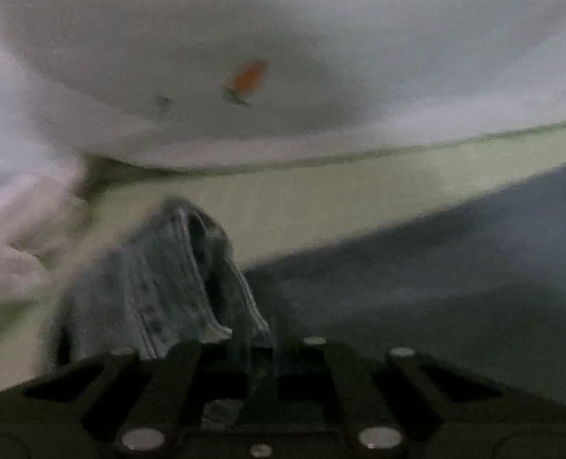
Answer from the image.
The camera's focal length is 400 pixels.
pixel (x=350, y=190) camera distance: 41.6 centimetres
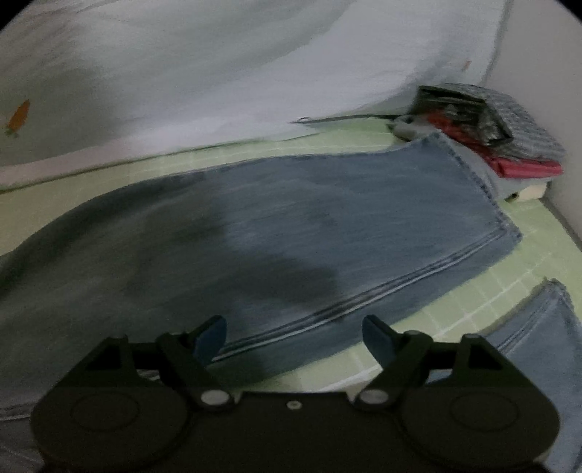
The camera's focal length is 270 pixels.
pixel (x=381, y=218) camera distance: 25.5 centimetres
